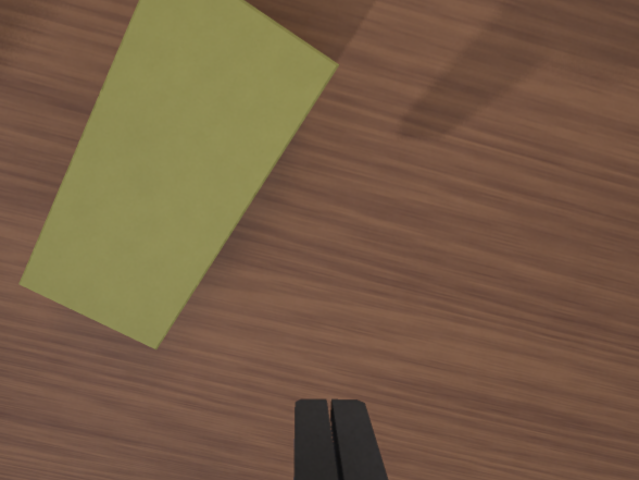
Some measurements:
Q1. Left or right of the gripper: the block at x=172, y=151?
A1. Left.

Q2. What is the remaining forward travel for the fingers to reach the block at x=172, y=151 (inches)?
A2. 1.8 in.

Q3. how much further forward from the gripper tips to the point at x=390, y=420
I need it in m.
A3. 0.084 m.

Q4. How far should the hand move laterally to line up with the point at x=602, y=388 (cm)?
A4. 14.0 cm to the right.

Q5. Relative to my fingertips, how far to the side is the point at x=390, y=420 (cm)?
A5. 4.6 cm to the right.

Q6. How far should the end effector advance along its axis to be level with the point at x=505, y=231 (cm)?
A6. 8.2 cm.

